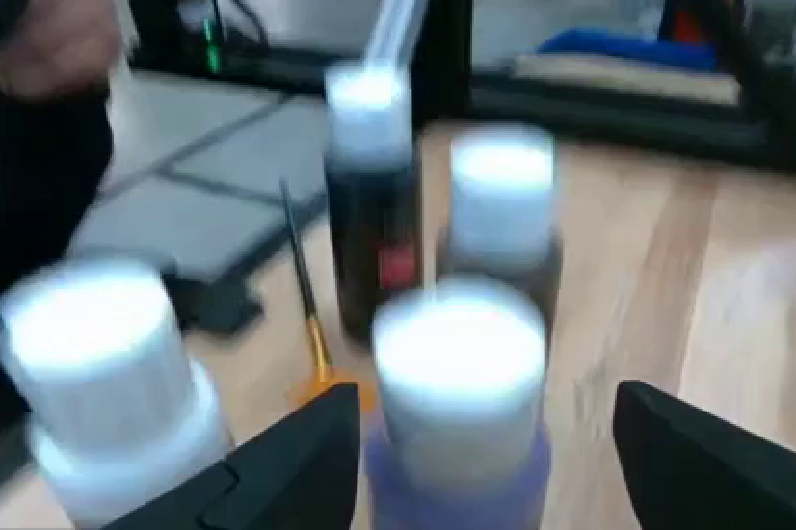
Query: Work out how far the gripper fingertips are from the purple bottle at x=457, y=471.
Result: Something like 0.6 in.
